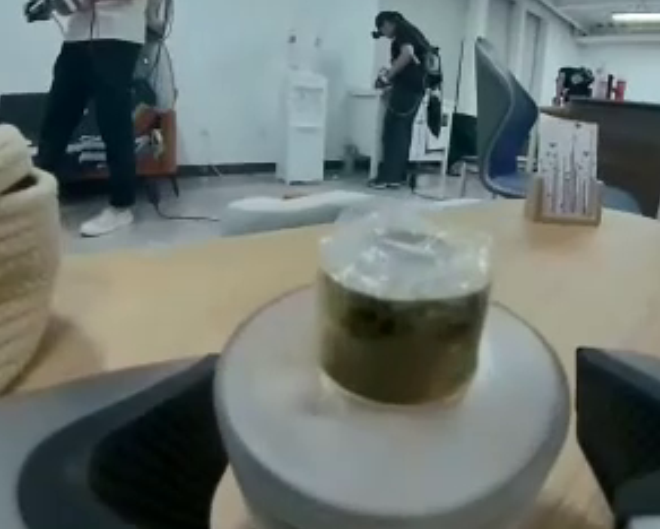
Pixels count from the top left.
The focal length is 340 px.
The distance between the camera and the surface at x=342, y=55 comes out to 2.87 metres.
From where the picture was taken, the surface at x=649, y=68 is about 3.33 metres away.
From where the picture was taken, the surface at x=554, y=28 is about 3.75 metres away.
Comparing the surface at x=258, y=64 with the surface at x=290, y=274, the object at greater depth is the surface at x=258, y=64.
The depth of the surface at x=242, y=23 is 2.40 metres.
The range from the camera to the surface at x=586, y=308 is 0.21 metres.
